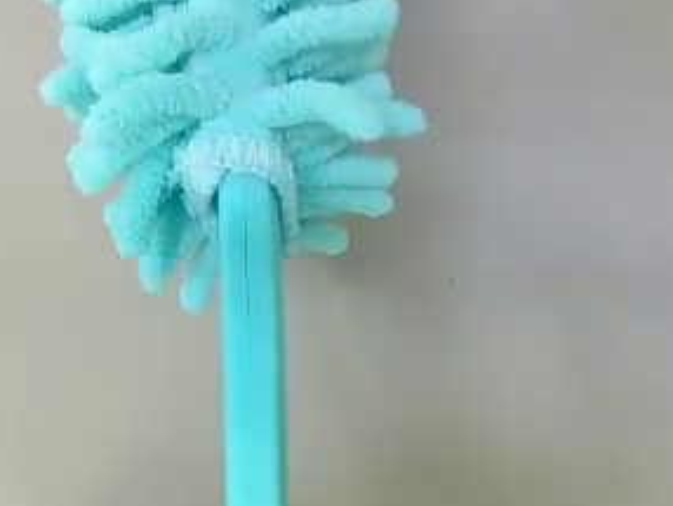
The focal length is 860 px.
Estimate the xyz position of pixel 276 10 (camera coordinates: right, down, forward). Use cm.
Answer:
(-0.9, -4.1, 14.0)

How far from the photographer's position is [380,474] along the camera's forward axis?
0.291 metres

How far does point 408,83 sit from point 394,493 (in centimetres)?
13.9

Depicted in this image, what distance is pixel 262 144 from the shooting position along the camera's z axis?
13.1 centimetres

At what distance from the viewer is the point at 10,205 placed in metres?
0.335

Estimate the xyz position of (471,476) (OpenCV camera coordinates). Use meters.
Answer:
(0.047, 0.074, 0.282)

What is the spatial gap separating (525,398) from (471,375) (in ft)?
0.065

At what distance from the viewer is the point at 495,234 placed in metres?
0.280

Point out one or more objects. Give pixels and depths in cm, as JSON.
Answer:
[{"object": "duster", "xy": [229, 20], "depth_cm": 13.8}]

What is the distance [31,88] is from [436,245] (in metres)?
0.174

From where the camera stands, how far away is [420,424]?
28.7 cm

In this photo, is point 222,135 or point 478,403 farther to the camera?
point 478,403

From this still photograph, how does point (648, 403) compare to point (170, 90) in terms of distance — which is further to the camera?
point (648, 403)

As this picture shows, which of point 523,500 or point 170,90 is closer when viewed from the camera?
point 170,90

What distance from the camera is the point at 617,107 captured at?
0.877 ft

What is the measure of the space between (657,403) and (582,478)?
0.115 feet

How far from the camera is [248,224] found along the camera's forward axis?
0.128 meters

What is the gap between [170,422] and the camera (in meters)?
0.315
